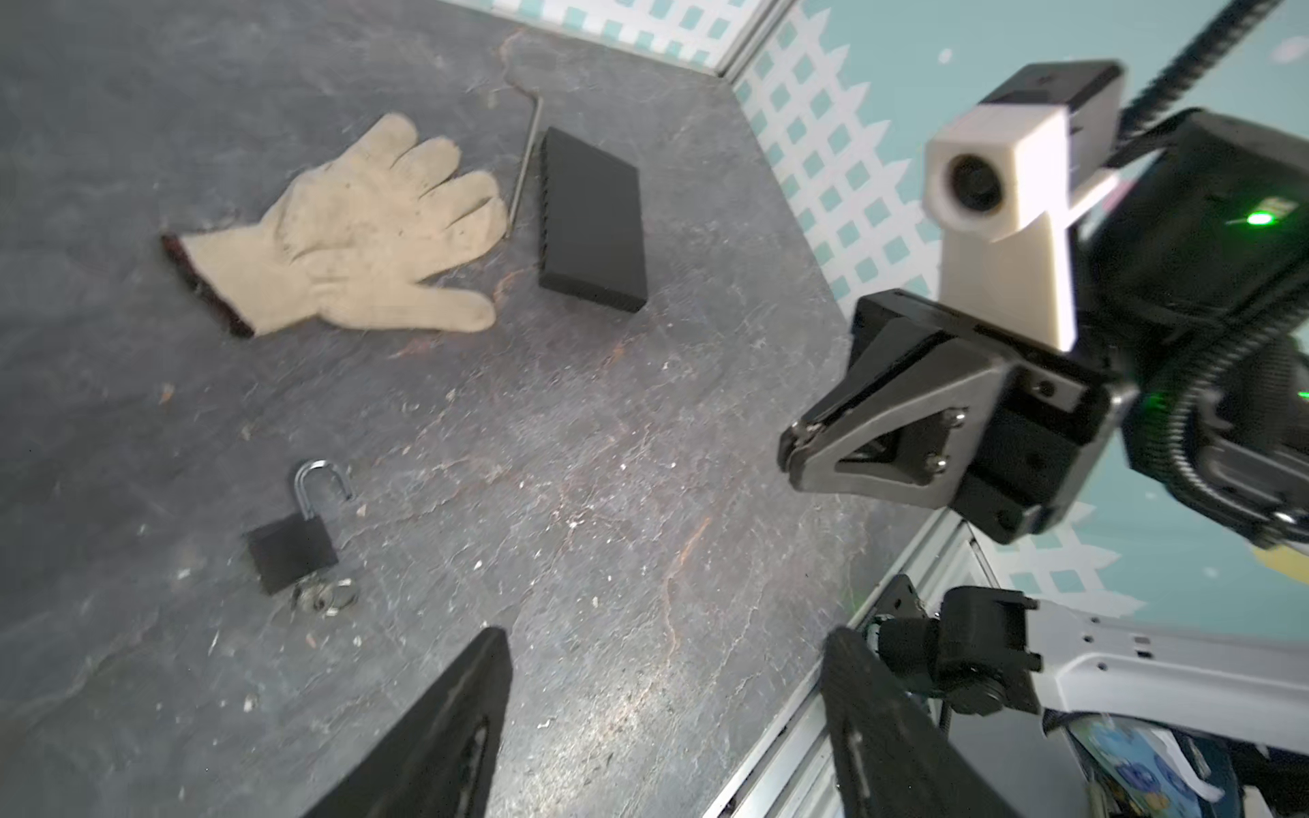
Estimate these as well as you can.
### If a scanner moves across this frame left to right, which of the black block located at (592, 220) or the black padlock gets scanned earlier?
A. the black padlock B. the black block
A

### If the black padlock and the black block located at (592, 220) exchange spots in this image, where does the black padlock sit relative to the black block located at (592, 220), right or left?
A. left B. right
B

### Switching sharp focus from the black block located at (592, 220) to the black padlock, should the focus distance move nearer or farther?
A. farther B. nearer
B

